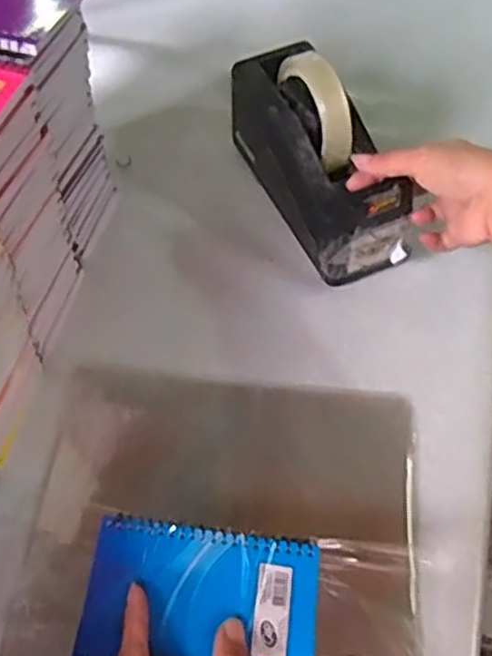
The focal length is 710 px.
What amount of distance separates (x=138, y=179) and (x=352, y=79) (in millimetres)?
241

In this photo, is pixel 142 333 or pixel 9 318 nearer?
pixel 9 318

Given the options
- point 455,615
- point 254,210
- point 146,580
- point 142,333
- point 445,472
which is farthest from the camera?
point 254,210

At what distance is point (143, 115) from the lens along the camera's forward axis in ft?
2.363

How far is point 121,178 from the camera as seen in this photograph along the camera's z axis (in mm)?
674

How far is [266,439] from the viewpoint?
50.9 centimetres

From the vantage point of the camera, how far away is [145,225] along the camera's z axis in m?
0.632

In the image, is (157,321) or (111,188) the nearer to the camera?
(157,321)

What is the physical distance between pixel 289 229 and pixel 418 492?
9.65 inches

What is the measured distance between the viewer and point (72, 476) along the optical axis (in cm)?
61.3

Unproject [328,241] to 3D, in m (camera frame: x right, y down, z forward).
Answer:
(0.064, -0.067, 0.559)

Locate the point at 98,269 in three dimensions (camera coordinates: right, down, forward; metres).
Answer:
(-0.129, -0.051, 0.608)

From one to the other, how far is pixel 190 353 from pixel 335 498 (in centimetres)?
15.9

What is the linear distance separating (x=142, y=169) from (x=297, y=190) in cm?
18.5

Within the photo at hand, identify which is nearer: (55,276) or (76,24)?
(76,24)

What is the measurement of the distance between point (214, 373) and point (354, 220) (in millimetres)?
158

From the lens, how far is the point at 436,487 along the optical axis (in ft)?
1.632

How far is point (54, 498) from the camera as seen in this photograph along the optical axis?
1.971ft

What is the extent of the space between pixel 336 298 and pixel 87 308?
0.205m

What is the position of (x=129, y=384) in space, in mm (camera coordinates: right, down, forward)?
(-91, 44, 546)

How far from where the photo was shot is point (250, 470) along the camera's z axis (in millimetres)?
504

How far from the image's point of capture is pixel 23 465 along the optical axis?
499 millimetres

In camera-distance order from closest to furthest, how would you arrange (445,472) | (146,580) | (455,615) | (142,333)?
1. (146,580)
2. (455,615)
3. (445,472)
4. (142,333)
